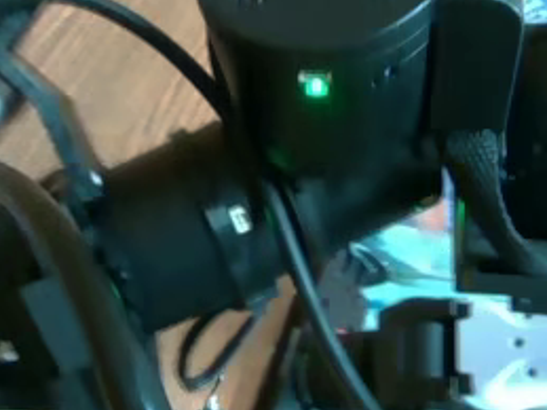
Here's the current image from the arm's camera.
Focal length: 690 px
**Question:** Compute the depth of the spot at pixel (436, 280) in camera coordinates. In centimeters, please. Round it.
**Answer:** Roughly 64 cm.

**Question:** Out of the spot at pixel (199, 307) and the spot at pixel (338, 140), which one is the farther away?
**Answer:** The spot at pixel (199, 307).

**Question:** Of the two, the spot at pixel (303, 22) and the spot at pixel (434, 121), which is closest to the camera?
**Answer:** The spot at pixel (303, 22).

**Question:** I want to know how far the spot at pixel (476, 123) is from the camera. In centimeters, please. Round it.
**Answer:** Roughly 17 cm.

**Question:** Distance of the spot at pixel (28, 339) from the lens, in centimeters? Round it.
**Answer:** Roughly 19 cm.

